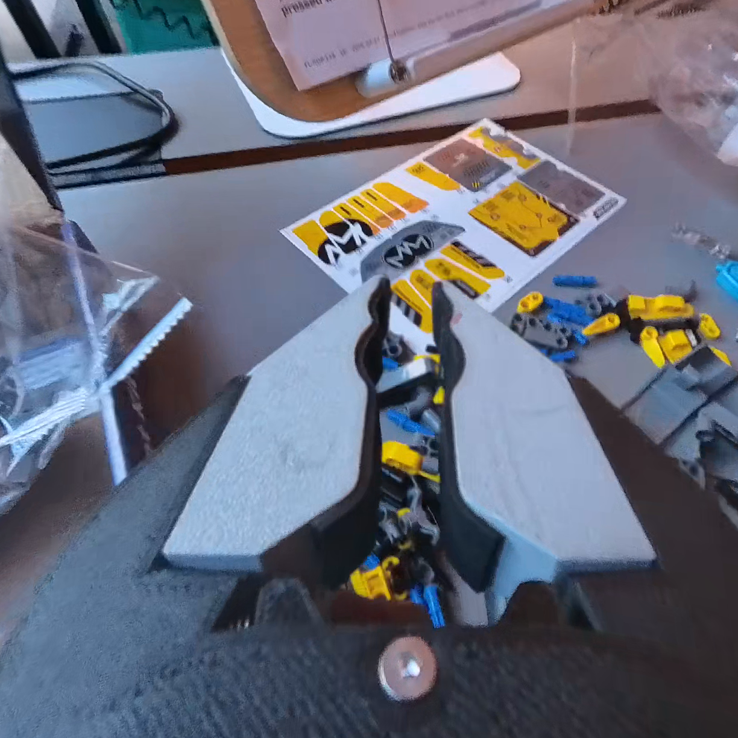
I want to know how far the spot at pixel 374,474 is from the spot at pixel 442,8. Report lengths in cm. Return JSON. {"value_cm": 29.8}
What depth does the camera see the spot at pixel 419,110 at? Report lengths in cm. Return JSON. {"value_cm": 36.5}
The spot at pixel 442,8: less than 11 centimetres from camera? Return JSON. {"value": false}
